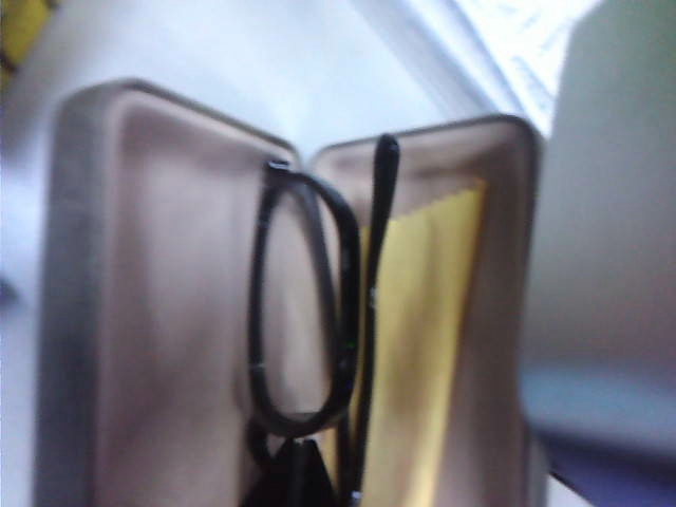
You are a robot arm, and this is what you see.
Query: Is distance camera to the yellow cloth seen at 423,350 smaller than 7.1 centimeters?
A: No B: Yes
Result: A: No
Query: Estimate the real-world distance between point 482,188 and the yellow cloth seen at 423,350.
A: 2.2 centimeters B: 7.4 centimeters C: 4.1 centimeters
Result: C: 4.1 centimeters
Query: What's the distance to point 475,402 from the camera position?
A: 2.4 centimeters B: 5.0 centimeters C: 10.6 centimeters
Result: C: 10.6 centimeters
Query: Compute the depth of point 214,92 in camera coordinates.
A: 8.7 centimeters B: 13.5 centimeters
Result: B: 13.5 centimeters
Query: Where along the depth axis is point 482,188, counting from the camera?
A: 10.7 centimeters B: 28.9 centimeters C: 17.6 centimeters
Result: A: 10.7 centimeters
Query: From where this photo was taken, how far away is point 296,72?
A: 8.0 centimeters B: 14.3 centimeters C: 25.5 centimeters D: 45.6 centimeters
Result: B: 14.3 centimeters
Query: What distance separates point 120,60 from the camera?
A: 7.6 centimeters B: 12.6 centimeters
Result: B: 12.6 centimeters
